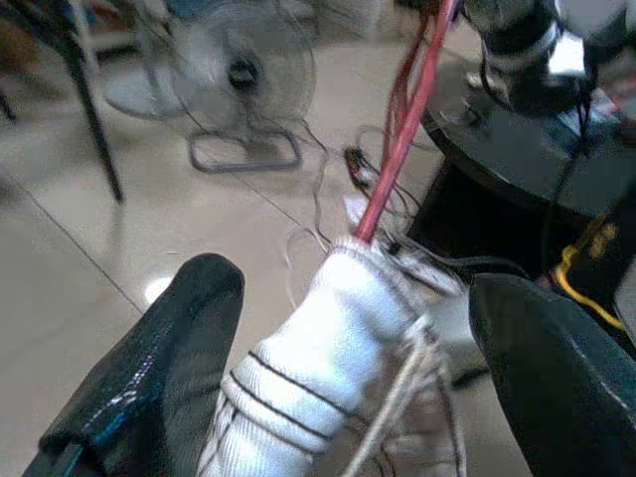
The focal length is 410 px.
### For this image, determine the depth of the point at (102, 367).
6.8 cm

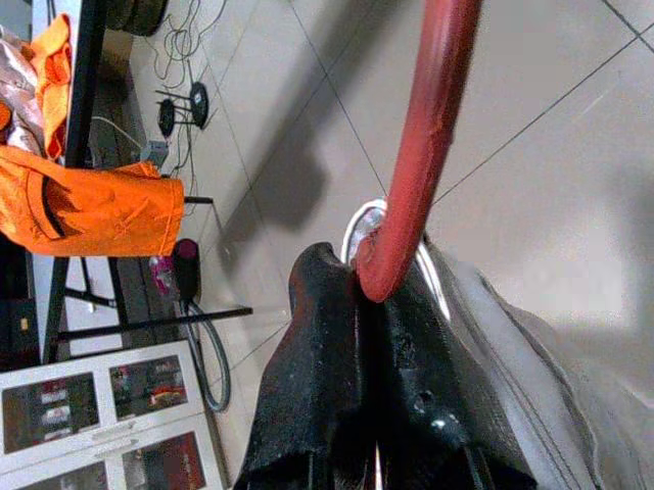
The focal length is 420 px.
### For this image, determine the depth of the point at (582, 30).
70.2 cm

